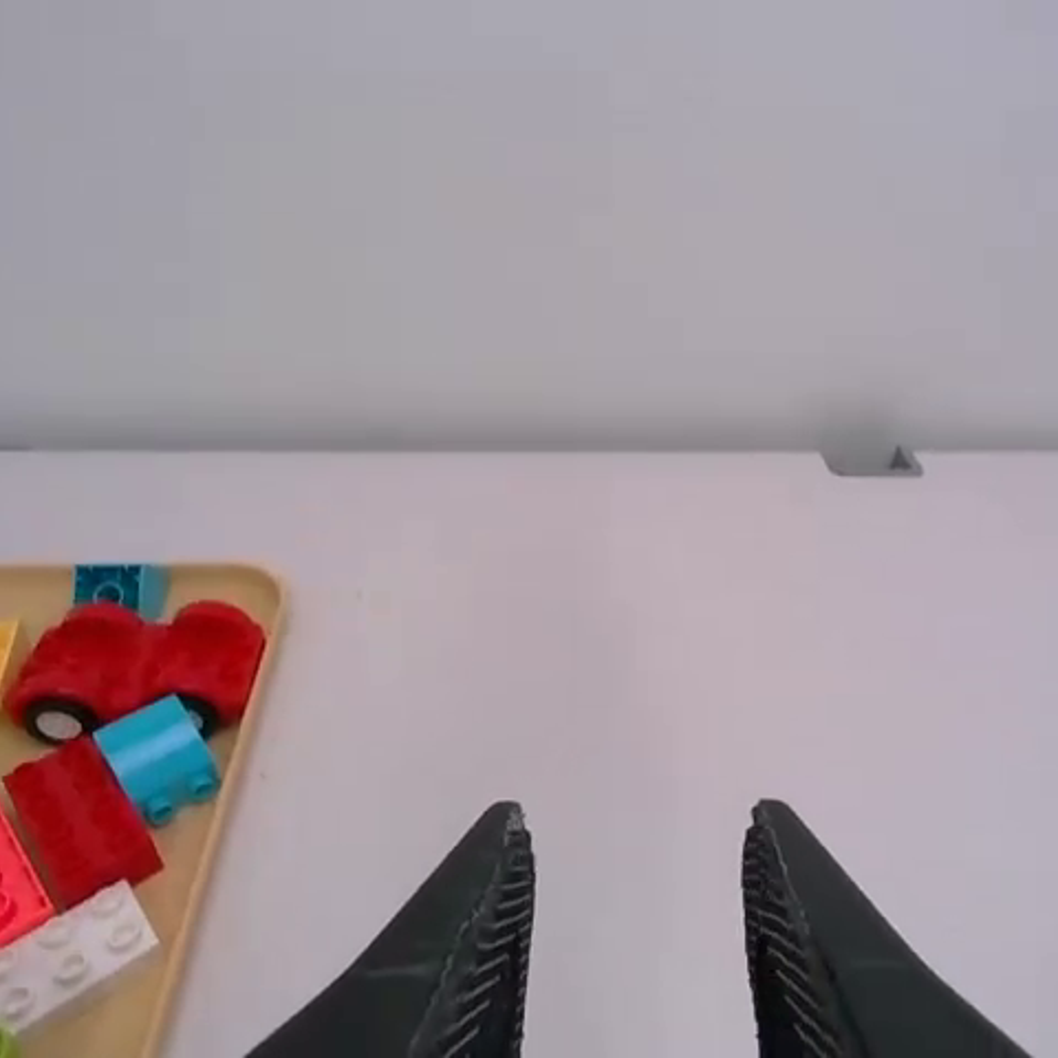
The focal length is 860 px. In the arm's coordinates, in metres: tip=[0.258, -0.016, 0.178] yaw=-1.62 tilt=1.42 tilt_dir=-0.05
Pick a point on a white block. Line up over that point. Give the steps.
White block: at (42, 966)
Going straight down, the gripper lands: below the image
Gap right in the image ≈ -0.186 m
Gap up in the image ≈ 0.092 m
Image right, in the arm's axes = (cos(yaw), sin(yaw)) = (cos(-1.62), sin(-1.62)) = (-0.049, -0.999)
Image up, in the arm's axes = (-sin(yaw), cos(yaw)) = (0.999, -0.049)
Move = gap right * image right + gap up * image up = -0.186 * (-0.049, -0.999) + 0.092 * (0.999, -0.049) = (0.101, 0.181) m
Target = tip + move = (0.258, -0.016) + (0.101, 0.181) = (0.359, 0.165) m
Length of the move = sqrt(0.101^2 + 0.181^2) = 0.207 m
Lined up before the move (within 0.02 m)? 0.207 >= 0.02, so no
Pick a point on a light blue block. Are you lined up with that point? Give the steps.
Light blue block: at (159, 757)
Going straight down, the gripper lands: below the image
Gap right in the image ≈ -0.174 m
Gap up in the image ≈ 0.165 m
Image right, in the arm's axes = (cos(yaw), sin(yaw)) = (cos(-1.62), sin(-1.62)) = (-0.049, -0.999)
Image up, in the arm's axes = (-sin(yaw), cos(yaw)) = (0.999, -0.049)
Move = gap right * image right + gap up * image up = -0.174 * (-0.049, -0.999) + 0.165 * (0.999, -0.049) = (0.173, 0.166) m
Target = tip + move = (0.258, -0.016) + (0.173, 0.166) = (0.431, 0.150) m
Length of the move = sqrt(0.173^2 + 0.166^2) = 0.240 m
Lined up (within 0.02 m)? 0.240 >= 0.02, so no
